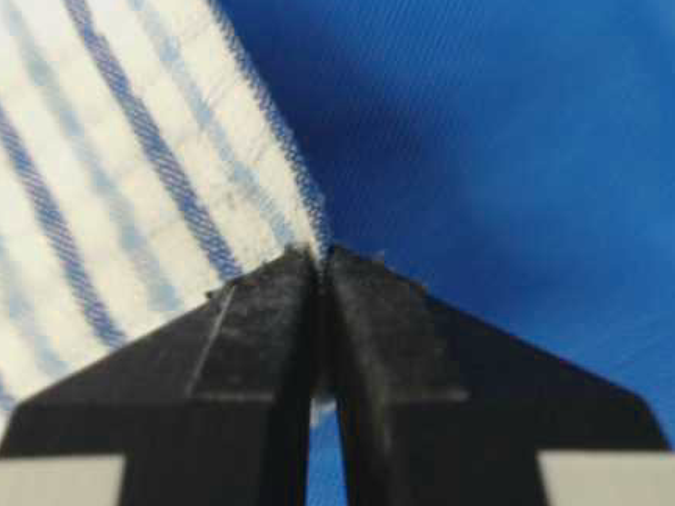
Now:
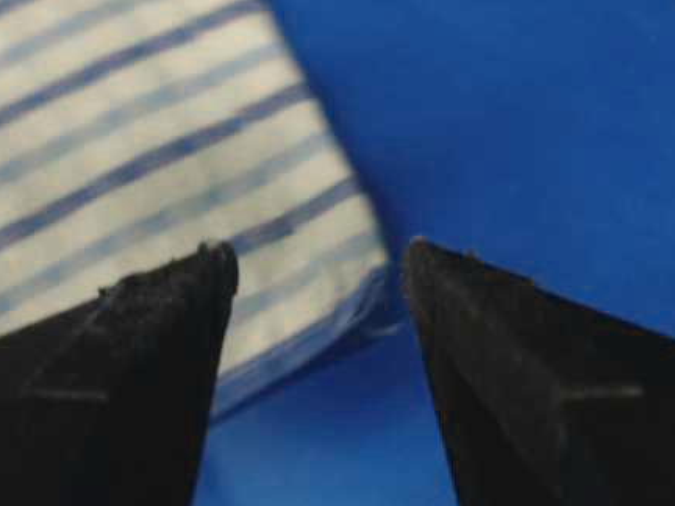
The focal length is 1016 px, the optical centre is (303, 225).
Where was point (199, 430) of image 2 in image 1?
on the gripper
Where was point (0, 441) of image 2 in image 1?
on the gripper
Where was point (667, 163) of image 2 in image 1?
out of view
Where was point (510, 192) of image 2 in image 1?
out of view
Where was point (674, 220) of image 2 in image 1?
out of view
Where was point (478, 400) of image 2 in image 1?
on the gripper
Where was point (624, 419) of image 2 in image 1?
on the gripper
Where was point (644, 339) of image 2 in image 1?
on the gripper
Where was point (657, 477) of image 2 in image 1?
on the gripper
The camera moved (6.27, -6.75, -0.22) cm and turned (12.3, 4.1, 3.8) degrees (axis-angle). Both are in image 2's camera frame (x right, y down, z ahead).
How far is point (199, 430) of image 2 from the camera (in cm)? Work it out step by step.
Match in image 1: it moves with the camera, so can't triangulate
Depth by eye ~ 13.5 cm
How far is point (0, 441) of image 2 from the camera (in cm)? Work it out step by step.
Match in image 1: it moves with the camera, so can't triangulate
Depth by eye ~ 8.0 cm
